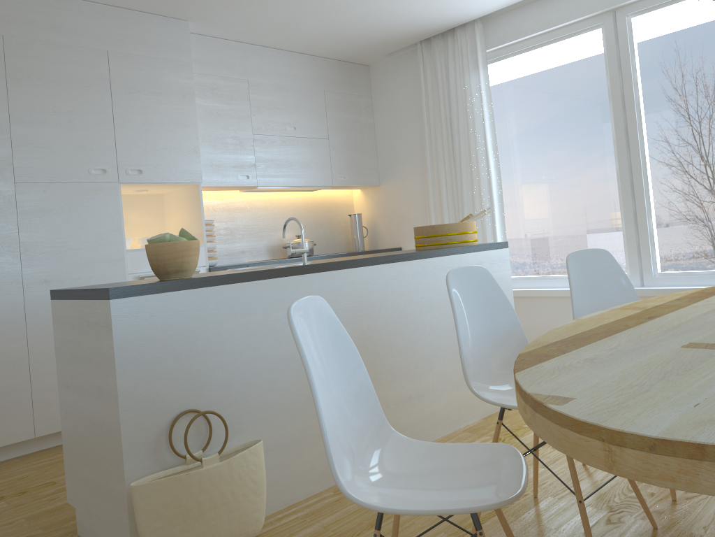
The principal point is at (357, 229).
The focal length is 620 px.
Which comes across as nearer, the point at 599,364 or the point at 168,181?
the point at 599,364

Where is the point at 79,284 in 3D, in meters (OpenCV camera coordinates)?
(-1.67, 0.33, 3.73)

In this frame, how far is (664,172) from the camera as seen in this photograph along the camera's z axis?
4114 millimetres

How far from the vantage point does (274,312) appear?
2.50m

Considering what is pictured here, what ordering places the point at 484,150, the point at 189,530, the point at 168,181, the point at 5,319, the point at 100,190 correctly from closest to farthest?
the point at 189,530
the point at 5,319
the point at 100,190
the point at 168,181
the point at 484,150

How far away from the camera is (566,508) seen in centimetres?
223

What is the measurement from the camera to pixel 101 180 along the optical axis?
12.7 ft

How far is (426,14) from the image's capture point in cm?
469

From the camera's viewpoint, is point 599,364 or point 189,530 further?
point 189,530

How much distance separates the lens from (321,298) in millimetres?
1620

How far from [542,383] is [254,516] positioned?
147 centimetres

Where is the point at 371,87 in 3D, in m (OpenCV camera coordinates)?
(0.14, -1.35, 5.90)

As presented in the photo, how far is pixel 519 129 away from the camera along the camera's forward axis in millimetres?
4880

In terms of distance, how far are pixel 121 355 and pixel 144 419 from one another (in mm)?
237

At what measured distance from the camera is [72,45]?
3812 millimetres

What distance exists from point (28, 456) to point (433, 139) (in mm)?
3715

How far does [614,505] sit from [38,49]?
3.78 m

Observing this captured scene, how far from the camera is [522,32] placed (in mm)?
4711

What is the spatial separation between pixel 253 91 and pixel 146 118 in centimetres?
110

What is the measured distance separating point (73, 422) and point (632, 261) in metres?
3.57

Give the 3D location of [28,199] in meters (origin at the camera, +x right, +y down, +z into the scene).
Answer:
(-1.90, -0.17, 3.57)

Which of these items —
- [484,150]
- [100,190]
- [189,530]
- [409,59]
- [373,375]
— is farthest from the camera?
[409,59]

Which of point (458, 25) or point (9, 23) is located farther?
point (458, 25)
